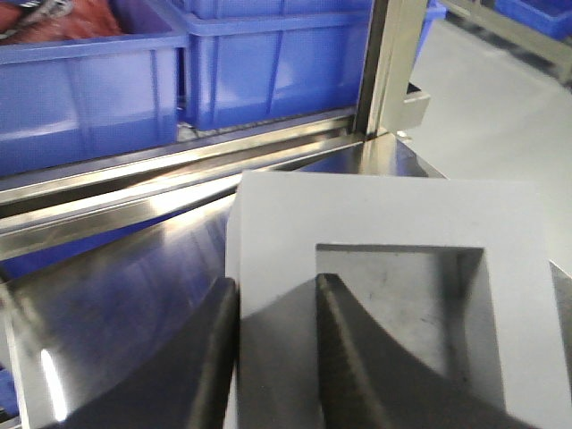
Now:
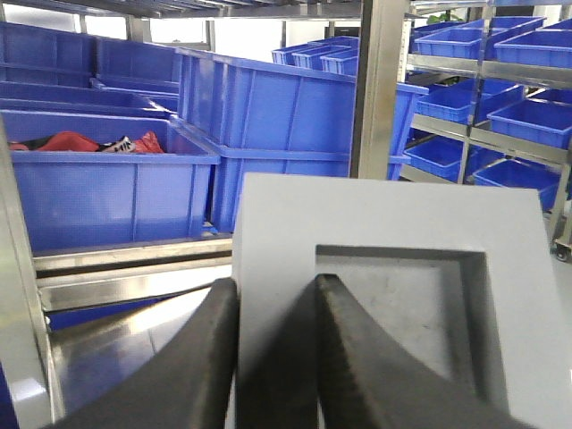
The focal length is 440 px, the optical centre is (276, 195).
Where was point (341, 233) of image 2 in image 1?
moved
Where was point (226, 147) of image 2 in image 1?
[196, 18]
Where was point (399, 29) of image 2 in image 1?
out of view
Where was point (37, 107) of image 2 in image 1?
out of view
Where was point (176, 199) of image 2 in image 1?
[136, 98]
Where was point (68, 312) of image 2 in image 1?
[22, 257]
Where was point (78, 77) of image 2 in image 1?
out of view
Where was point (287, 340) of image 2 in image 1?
moved
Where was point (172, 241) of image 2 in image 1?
[138, 155]
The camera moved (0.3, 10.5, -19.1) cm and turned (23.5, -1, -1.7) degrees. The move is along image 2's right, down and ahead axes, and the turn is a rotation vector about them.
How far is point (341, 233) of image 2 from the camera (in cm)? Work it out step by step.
In image 1: it moved, so can't triangulate
Estimated depth ≈ 11.7 cm
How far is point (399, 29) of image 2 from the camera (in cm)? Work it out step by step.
In image 1: out of view, so can't triangulate
Estimated depth ≈ 74.6 cm
